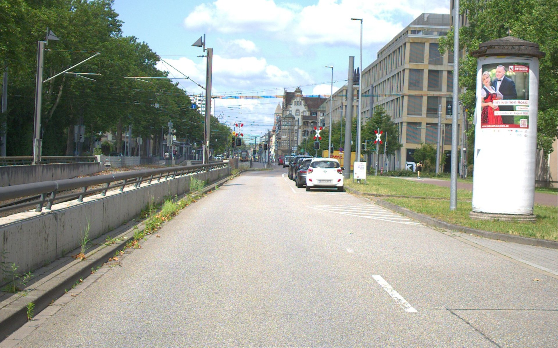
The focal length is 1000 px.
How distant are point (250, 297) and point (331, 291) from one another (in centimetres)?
106

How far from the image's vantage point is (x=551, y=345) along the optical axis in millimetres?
8596

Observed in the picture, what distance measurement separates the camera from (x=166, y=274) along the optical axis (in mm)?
13141

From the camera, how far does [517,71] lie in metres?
22.2

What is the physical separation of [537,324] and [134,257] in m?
7.22

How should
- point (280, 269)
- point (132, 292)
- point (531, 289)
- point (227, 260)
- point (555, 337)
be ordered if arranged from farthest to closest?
point (227, 260) → point (280, 269) → point (531, 289) → point (132, 292) → point (555, 337)

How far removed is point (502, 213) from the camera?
22.3 m

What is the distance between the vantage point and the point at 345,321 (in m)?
9.70

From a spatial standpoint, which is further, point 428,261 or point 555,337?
point 428,261

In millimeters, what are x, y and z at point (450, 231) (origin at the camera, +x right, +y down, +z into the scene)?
(3757, 1321, 21608)

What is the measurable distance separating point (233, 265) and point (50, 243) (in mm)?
3370

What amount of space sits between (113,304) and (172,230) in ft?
32.3

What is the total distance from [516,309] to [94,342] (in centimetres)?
465

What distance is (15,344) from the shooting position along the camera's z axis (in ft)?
27.3

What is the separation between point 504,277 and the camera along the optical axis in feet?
44.3

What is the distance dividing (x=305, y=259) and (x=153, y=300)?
16.6 feet

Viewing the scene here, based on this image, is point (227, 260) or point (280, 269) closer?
point (280, 269)

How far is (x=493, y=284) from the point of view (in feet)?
42.0

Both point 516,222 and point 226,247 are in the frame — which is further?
point 516,222

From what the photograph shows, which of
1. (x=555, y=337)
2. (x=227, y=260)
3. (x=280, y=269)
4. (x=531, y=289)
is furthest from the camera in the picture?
(x=227, y=260)

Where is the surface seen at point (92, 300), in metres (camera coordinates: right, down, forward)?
(-1.98, 1.39, 10.69)

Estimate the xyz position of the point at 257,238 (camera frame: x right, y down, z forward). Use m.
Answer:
(-0.39, 1.30, 19.16)

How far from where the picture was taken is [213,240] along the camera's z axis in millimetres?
18429
